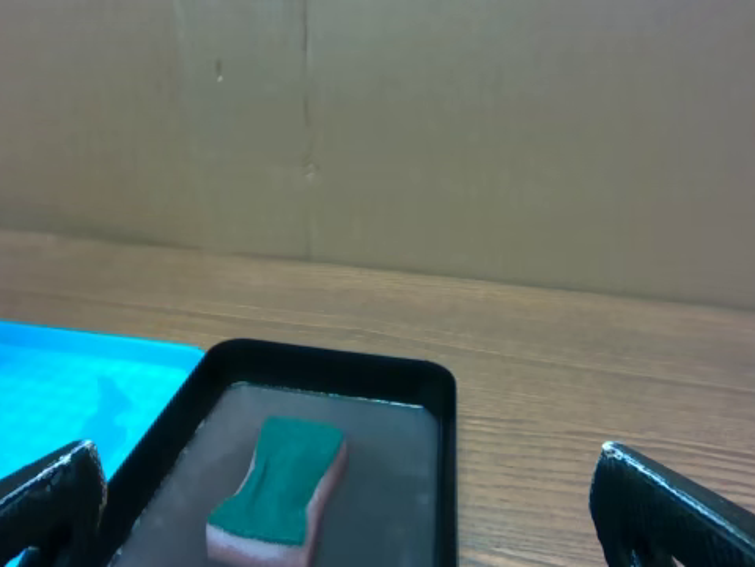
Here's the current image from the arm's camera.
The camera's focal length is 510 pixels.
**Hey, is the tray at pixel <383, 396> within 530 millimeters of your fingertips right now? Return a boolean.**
true

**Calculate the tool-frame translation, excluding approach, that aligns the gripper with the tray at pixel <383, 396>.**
28 millimeters right, 173 millimeters down

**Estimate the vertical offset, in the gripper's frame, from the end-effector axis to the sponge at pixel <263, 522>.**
150 millimeters down

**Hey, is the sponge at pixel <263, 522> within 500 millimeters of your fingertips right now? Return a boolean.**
true

